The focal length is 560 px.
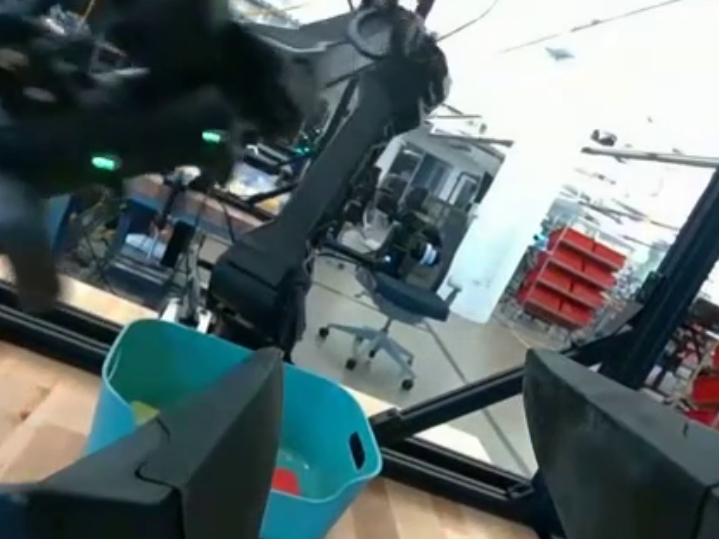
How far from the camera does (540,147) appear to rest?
14.594 feet

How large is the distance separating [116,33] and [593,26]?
464.8 centimetres

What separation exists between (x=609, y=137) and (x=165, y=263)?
3.546 m

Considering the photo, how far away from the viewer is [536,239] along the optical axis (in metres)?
4.560

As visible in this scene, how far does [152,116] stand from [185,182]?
1234mm

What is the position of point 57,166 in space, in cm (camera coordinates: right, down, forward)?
(-14.8, -5.0, 27.3)

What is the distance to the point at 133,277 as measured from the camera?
2.401m

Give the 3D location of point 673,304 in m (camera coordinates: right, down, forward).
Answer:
(0.303, 0.034, 0.538)

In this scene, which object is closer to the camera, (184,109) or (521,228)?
(184,109)

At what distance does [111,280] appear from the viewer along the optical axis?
2326mm

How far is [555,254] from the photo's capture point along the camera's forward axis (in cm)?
449.9

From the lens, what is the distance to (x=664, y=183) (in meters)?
4.342

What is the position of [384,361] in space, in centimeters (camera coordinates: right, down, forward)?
(16.2, 60.3, 364.4)

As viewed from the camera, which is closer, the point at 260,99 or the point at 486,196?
the point at 260,99

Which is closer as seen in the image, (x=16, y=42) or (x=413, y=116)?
(x=16, y=42)

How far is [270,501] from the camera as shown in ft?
1.210

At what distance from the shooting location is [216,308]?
1.685 feet

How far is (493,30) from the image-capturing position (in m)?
4.355

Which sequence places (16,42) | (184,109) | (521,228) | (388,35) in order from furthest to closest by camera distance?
(521,228), (388,35), (184,109), (16,42)

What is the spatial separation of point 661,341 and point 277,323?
14.66 inches

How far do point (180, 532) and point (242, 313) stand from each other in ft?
1.480

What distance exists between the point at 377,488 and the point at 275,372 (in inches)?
18.58

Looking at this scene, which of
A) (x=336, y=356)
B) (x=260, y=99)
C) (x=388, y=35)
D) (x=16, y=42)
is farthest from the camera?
(x=336, y=356)
